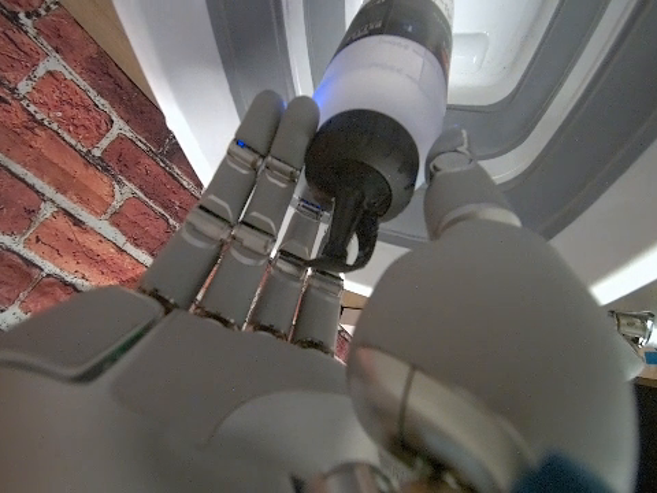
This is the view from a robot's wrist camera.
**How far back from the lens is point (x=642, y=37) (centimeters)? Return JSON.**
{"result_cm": 14.8}

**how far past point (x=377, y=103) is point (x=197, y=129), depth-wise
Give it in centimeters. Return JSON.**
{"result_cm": 5.4}

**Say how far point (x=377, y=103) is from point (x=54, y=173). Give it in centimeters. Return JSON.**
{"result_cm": 44.3}

